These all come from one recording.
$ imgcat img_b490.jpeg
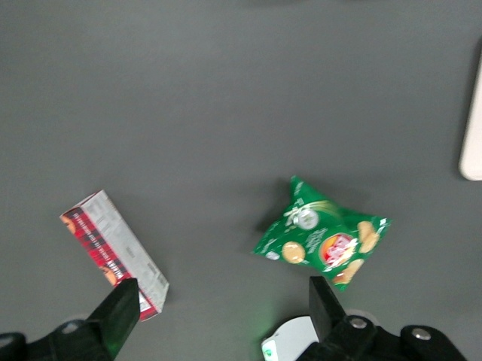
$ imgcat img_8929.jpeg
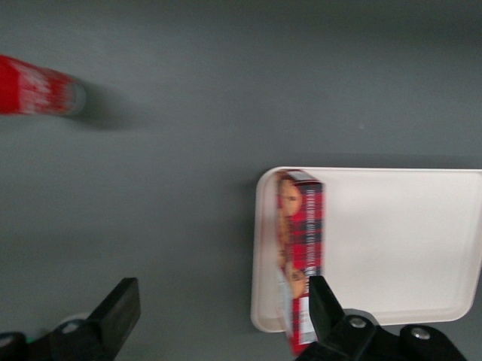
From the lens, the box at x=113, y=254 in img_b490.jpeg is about 503 mm away.
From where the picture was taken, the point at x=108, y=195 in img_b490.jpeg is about 551 mm away.
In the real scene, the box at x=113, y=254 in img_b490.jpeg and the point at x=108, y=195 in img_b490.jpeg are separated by 116 mm, point to point.
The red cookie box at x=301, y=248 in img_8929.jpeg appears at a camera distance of 312 mm.
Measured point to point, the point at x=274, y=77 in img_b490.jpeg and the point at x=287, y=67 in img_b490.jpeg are 28 mm apart.
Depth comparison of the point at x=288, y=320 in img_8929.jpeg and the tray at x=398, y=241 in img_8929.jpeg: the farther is the tray at x=398, y=241 in img_8929.jpeg.
